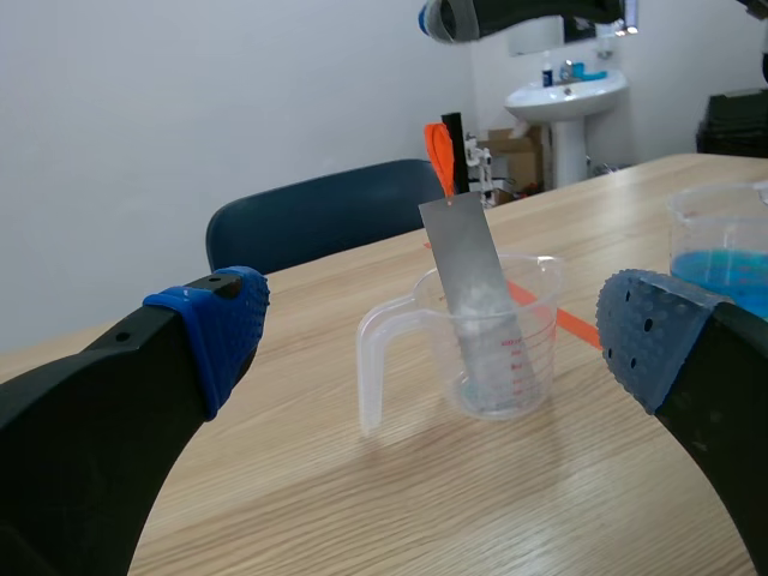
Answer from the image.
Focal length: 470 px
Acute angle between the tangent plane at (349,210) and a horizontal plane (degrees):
63°
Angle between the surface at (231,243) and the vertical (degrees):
24°
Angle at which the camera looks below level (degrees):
24°
